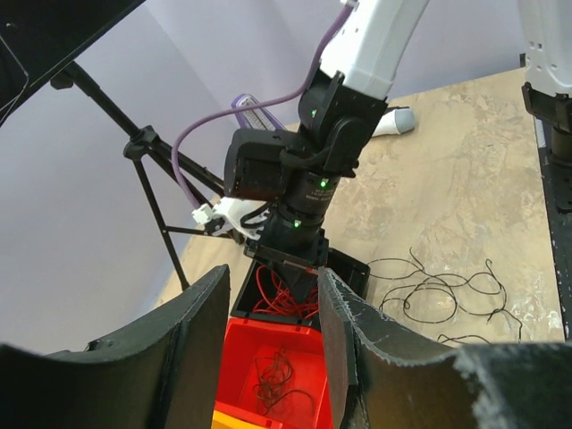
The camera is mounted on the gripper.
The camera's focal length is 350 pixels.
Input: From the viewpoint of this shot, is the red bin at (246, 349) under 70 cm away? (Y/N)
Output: Y
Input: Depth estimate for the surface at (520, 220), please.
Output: 0.478 m
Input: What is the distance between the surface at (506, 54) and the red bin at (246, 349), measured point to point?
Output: 0.725 m
